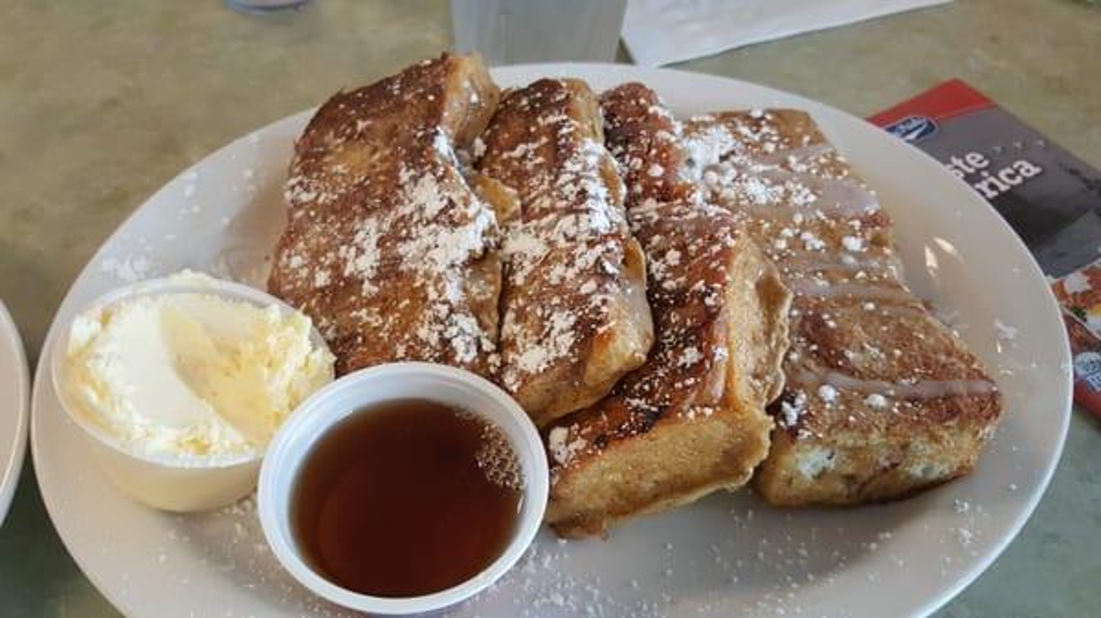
1. Guess how far the small white ramekin near 167,468 is from the lens. A rough figure will do. Spell it out.
Fifteen inches
2. Report the point-to-point distance between the small white ramekin near 167,468 and the stack of toast slices near 633,286. A rough figure will do. Spell it out.
Five inches
3. Quick one: depth of the white bowl with butter near 188,384? A rough figure will do. Spell it out.
Sixteen inches
4. Work out how far the stack of toast slices is from the camera's viewpoint. A rough figure will do. Spell it out.
Sixteen inches
5. Could you work out the distance between the point at 244,242 and the maple syrup in ramekin near 406,499? A rough figure will do. Spell it out.
Five inches
